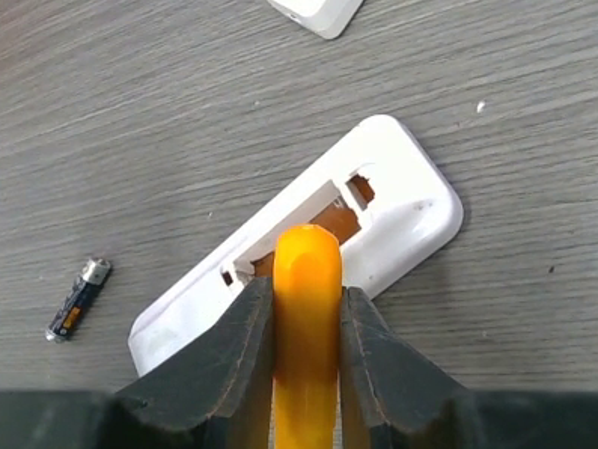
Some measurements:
**depth from camera for the point at (467,374)
Report lengths in cm. A rough figure will do. Write numbers in words.**
Seventeen centimetres

**What's the camera's distance to the point at (279,70)? Report lengths in cm. A rough figure will do. Write numbers in words.**
Twenty-four centimetres

**Distance of the point at (85,193) from the lens? Report lengths in cm. A rough figure will do. Write numbers in words.**
Twenty-nine centimetres

**dist the point at (279,70) to the point at (85,193)? Report lengths in cm. A rough figure will do. Write numbers in words.**
Twelve centimetres

**i need the depth for the point at (139,24)
Report lengths in cm. A rough figure will do. Write numbers in words.**
Twenty-nine centimetres

**Which of these two is further from the camera: the point at (463,302), the point at (161,238)?**
The point at (161,238)

